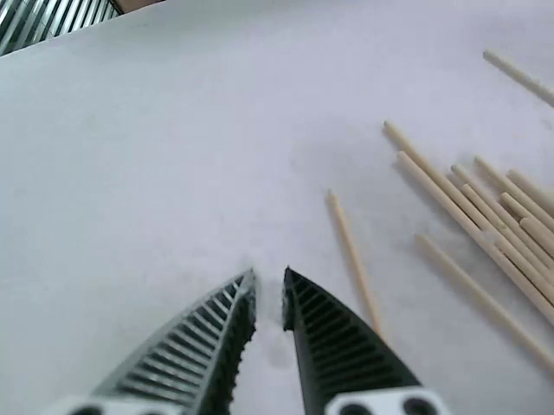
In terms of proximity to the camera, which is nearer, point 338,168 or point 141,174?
point 338,168

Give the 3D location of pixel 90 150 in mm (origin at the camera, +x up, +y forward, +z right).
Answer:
(50, 341, -163)

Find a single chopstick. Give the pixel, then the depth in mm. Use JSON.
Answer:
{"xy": [355, 258], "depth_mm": 217}

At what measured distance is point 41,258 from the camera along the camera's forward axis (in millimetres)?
292

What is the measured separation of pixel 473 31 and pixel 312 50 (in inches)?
4.70

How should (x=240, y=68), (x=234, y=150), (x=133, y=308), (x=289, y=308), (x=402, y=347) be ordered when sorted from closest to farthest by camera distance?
(x=289, y=308) → (x=402, y=347) → (x=133, y=308) → (x=234, y=150) → (x=240, y=68)

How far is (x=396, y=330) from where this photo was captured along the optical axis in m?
0.194

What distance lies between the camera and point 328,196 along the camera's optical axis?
246 millimetres

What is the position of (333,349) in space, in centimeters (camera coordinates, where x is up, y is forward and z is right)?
(-3.4, 9.5, 1.3)

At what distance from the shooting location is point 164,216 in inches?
10.92

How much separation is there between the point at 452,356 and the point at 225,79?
0.885 ft

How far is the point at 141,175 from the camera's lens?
0.306 metres

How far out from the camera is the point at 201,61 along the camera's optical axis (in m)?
0.361

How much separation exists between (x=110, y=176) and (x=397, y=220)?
0.741 feet

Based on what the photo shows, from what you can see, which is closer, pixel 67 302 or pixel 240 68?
pixel 67 302

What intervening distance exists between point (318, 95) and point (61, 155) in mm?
234

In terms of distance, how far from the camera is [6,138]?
0.390 metres

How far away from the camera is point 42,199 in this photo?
1.069 feet
